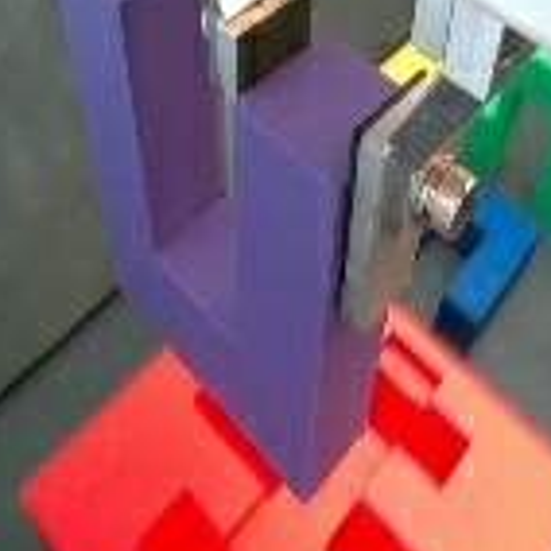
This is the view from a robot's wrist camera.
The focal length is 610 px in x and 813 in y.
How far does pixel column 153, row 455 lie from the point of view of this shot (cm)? 33.8 cm
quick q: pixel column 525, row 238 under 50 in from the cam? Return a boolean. True
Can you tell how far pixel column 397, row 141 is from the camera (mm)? 118 mm
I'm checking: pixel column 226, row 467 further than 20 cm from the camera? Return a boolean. True
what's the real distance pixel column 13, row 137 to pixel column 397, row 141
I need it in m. 0.368 m
